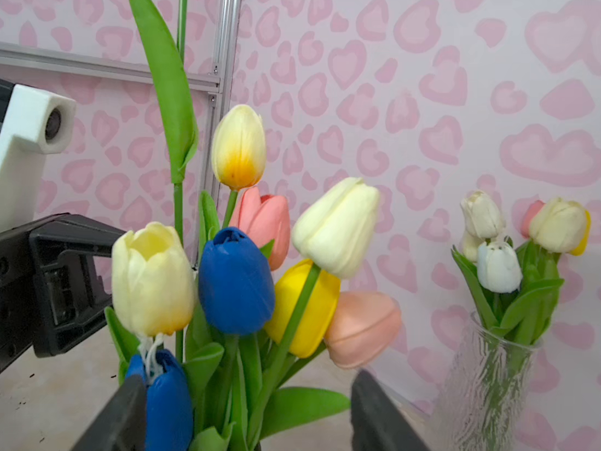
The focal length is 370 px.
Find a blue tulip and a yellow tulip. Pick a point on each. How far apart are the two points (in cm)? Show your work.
Blue tulip: at (236, 287), depth ≈ 15.1 cm
Yellow tulip: at (321, 308), depth ≈ 17.6 cm
Difference across the image ≈ 4.3 cm
Depth difference = 17.6 - 15.1 = 2.5 cm
Total distance = √(difference across the image² + depth difference²) = √(4.3² + 2.5²) = 5.0 cm
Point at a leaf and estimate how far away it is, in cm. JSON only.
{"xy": [299, 406], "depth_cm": 18.8}
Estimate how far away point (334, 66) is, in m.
0.643
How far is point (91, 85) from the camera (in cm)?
66.5
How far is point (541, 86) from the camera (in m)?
0.443
